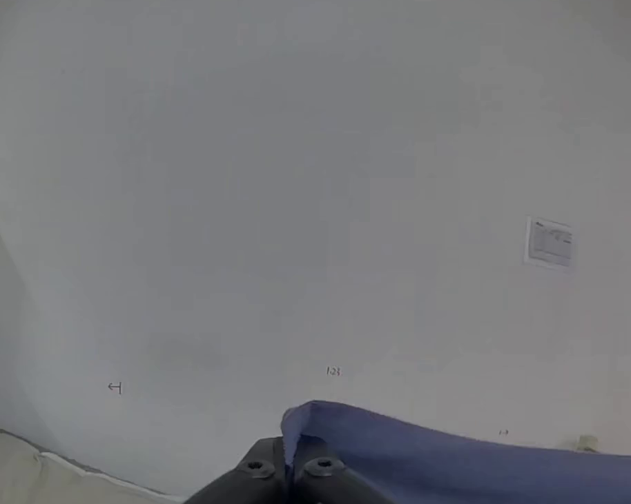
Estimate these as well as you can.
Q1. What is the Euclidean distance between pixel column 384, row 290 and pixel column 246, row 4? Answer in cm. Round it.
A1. 109 cm

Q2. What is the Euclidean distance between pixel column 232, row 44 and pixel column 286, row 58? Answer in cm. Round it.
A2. 20 cm

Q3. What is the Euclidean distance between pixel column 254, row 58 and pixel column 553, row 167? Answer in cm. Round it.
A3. 109 cm

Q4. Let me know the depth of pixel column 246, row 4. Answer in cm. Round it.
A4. 121 cm

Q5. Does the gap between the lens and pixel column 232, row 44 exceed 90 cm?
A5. yes

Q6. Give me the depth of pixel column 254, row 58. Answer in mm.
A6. 1190 mm

